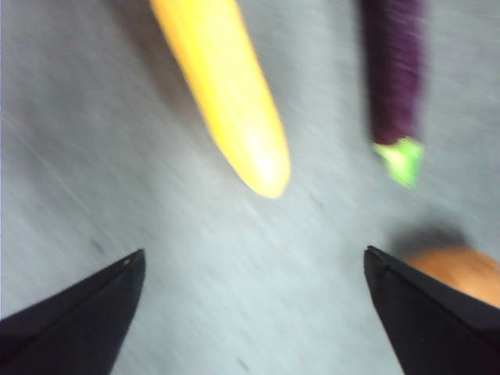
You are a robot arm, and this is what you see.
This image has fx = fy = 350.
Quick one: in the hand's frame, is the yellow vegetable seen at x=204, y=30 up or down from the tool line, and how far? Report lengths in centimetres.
Up by 8.4 centimetres
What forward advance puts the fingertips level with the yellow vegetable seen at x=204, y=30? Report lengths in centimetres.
Roughly 9.1 centimetres
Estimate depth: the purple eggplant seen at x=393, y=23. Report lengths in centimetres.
Roughly 23.4 centimetres
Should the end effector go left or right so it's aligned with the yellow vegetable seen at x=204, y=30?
Left
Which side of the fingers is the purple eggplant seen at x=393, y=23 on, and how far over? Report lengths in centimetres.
Right by 9.0 centimetres
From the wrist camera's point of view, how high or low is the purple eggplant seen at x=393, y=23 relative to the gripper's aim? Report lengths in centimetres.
Up by 9.1 centimetres
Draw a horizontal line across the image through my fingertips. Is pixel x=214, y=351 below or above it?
Below
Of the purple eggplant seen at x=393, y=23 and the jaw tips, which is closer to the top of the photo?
The purple eggplant seen at x=393, y=23
